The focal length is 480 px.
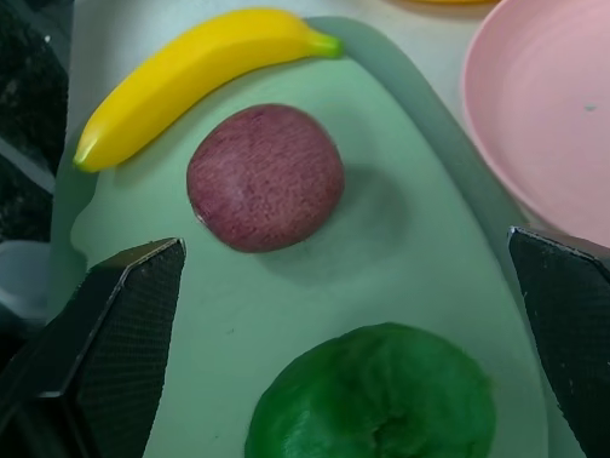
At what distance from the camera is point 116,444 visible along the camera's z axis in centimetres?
6.6

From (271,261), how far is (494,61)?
5.74 inches

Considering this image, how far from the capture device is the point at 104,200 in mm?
260

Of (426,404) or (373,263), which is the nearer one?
(426,404)

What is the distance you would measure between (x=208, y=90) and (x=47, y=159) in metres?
0.616

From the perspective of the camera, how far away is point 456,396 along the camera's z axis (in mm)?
125

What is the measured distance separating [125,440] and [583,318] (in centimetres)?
7.3

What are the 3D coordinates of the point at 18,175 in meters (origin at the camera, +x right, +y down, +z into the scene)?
(-0.389, -0.073, 0.642)

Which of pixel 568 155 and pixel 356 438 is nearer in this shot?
pixel 356 438

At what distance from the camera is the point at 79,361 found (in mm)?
58

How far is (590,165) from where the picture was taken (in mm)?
198

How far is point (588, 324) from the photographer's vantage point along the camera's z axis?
0.245ft

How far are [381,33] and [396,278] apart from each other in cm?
16.7

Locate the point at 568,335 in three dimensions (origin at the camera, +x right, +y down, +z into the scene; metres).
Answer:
(0.044, 0.018, 0.080)

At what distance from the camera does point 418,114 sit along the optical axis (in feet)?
0.795

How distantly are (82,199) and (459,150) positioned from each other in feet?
0.673

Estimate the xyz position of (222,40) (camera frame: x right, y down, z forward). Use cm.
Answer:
(-4.7, -10.6, 26.6)

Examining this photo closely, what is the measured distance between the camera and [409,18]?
0.288 meters

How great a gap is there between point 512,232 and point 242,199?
0.343ft

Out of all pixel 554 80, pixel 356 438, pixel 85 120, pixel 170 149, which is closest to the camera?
pixel 356 438

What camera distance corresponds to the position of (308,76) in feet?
0.895

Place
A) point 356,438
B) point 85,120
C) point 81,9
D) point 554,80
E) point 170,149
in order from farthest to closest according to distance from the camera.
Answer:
point 81,9, point 85,120, point 170,149, point 554,80, point 356,438

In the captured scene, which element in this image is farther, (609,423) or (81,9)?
(81,9)
